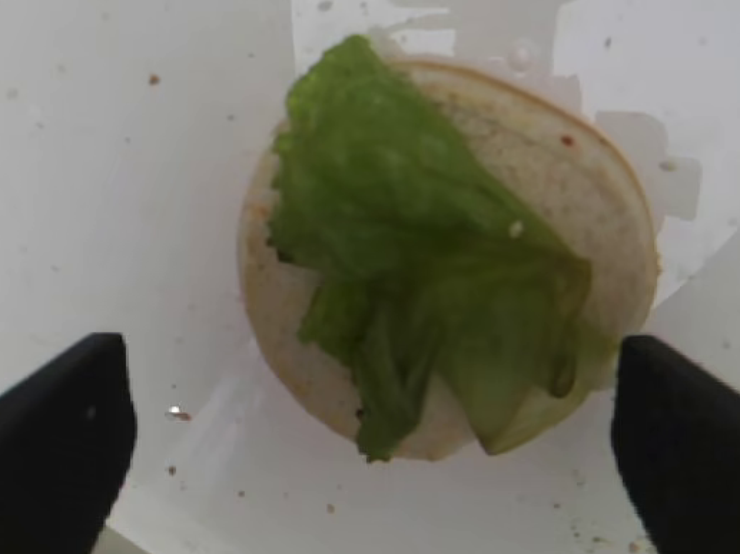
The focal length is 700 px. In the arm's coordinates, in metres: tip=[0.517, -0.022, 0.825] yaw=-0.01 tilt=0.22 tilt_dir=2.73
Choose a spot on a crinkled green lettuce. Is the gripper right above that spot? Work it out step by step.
Crinkled green lettuce: at (412, 261)
Spot straight below the gripper: (395, 330)
Offset right in the image ≈ 0.004 m
Offset up in the image ≈ 0.015 m
Image right, in the arm's axes = (cos(yaw), sin(yaw)) = (cos(-0.01), sin(-0.01)) = (1.000, -0.010)
Image up, in the arm's axes = (-sin(yaw), cos(yaw)) = (0.010, 1.000)
Move = offset right * image right + offset up * image up = 0.004 * (1.000, -0.010) + 0.015 * (0.010, 1.000) = (0.004, 0.015) m
New position = tip + move = (0.517, -0.022) + (0.004, 0.015) = (0.521, -0.007) m
Length of the move = sqrt(0.004^2 + 0.015^2) = 0.016 m
Lined up (within 0.02 m)? 0.016 < 0.02, so yes
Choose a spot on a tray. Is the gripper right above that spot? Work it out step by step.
Tray: at (85, 88)
Spot straight below the gripper: (395, 330)
Offset right in the image ≈ -0.077 m
Offset up in the image ≈ 0.042 m
Image right, in the arm's axes = (cos(yaw), sin(yaw)) = (cos(-0.01), sin(-0.01)) = (1.000, -0.010)
Image up, in the arm's axes = (-sin(yaw), cos(yaw)) = (0.010, 1.000)
Move = offset right * image right + offset up * image up = -0.077 * (1.000, -0.010) + 0.042 * (0.010, 1.000) = (-0.077, 0.043) m
New position = tip + move = (0.517, -0.022) + (-0.077, 0.043) = (0.440, 0.021) m
Length of the move = sqrt((-0.077)^2 + 0.043^2) = 0.088 m
Lined up (within 0.02 m)? 0.088 >= 0.02, so no
